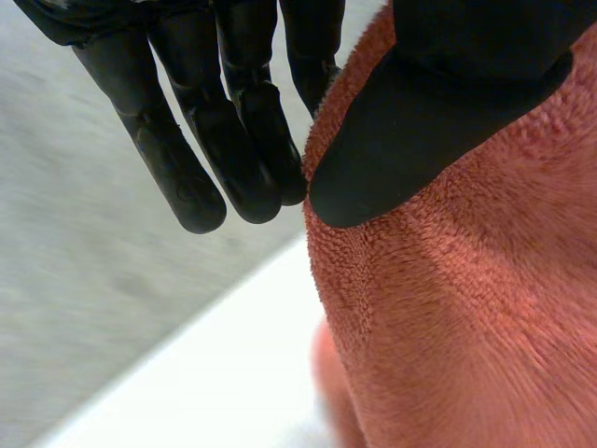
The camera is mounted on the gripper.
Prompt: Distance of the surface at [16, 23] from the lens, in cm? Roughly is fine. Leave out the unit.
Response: 50

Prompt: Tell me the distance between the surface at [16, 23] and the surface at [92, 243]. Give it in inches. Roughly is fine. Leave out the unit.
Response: 13

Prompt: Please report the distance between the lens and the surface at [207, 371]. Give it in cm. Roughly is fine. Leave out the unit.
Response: 41

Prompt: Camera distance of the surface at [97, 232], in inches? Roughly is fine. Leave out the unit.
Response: 21

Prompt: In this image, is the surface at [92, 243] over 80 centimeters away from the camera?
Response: No

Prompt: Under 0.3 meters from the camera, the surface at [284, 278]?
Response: No

